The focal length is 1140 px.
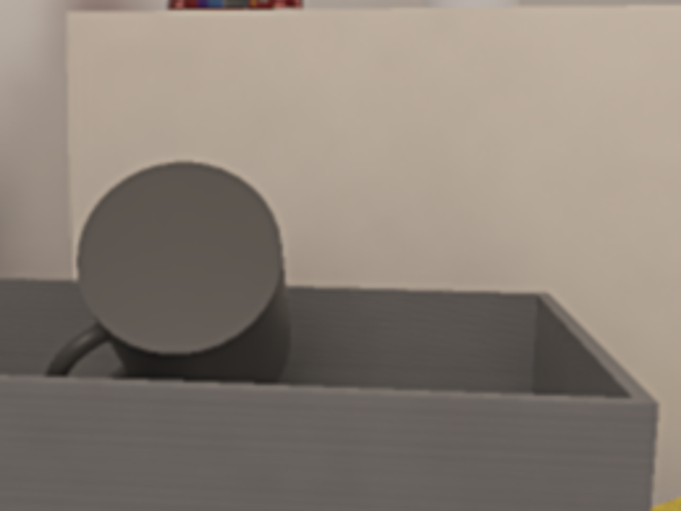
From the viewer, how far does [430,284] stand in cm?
64.8

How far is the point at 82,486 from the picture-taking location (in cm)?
38.1

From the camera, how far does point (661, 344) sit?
630mm

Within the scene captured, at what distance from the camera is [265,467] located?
37.7 centimetres

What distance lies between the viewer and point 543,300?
600 mm

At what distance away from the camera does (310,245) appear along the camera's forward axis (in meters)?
0.657

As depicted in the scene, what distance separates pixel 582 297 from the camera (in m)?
0.634
